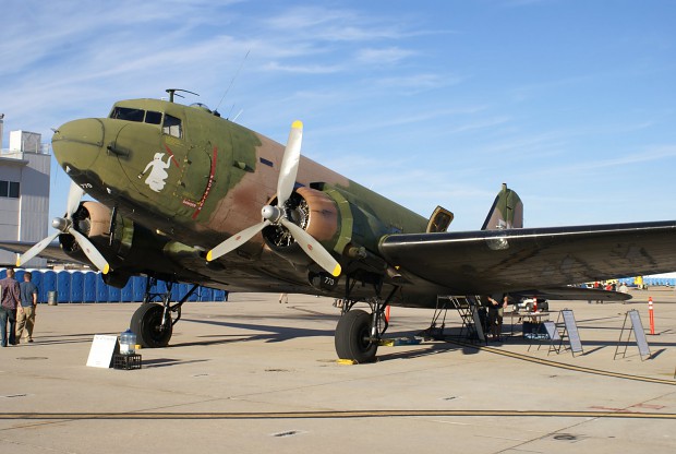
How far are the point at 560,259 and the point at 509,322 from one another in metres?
20.3

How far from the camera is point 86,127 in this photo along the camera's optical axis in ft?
46.4

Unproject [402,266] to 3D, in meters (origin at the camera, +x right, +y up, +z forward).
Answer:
(1.63, -1.00, 17.47)

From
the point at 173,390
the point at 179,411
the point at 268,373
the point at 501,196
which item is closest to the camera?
the point at 179,411

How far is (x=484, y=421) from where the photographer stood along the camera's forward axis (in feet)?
30.3

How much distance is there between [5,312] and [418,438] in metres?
14.3

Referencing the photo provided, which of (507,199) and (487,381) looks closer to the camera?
(487,381)

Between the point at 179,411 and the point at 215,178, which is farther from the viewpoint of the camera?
the point at 215,178

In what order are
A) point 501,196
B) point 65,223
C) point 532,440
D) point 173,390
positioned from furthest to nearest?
point 501,196 > point 65,223 > point 173,390 > point 532,440

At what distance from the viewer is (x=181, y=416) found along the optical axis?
9.30 m

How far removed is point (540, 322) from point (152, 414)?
654 inches

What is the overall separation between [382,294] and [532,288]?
455cm

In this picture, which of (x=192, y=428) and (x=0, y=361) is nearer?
(x=192, y=428)

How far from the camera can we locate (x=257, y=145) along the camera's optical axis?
55.1 feet

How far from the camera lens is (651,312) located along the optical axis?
89.5 ft

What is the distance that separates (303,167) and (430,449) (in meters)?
10.8

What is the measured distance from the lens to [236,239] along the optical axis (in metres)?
15.6

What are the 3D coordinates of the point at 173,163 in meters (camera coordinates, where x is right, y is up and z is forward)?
(-3.55, 1.38, 15.07)

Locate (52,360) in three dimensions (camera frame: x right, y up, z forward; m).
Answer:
(-6.44, -3.02, 15.74)

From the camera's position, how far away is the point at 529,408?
10.4m

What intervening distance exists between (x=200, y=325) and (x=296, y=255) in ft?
48.4

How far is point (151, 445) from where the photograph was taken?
757 cm

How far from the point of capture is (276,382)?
12758 mm
